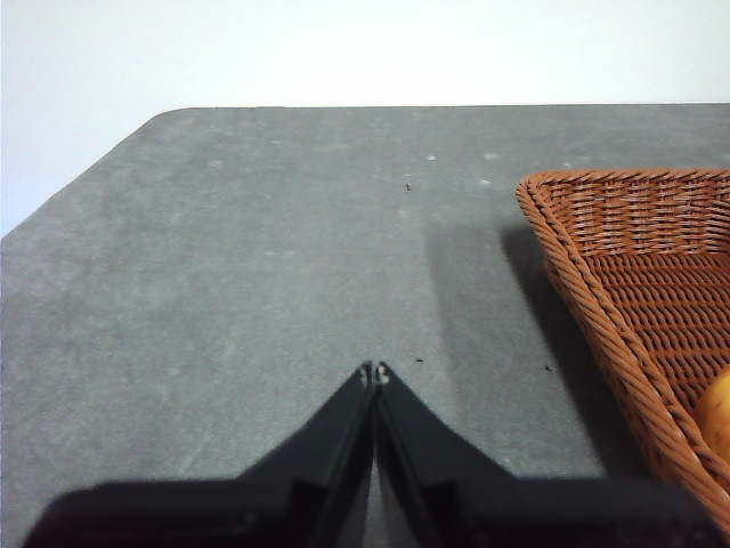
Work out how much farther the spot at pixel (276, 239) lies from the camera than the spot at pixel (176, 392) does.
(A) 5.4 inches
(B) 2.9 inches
A
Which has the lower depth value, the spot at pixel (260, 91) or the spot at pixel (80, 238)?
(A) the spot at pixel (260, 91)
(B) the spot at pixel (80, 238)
B
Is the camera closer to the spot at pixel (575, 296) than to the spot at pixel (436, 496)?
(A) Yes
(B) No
B
